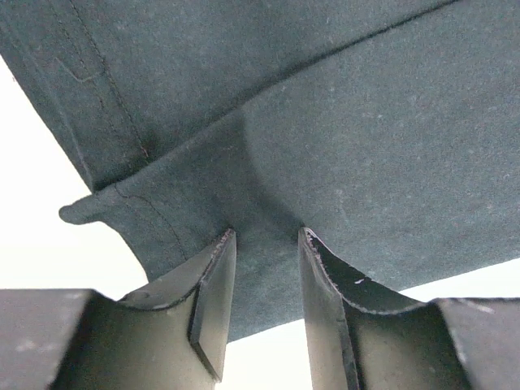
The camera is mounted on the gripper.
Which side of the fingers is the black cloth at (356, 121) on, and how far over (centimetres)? Something like 3.5 cm to the right.
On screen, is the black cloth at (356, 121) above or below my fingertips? The black cloth at (356, 121) appears above the fingertips in the image.
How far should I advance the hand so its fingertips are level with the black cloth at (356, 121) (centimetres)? About 2.1 cm.
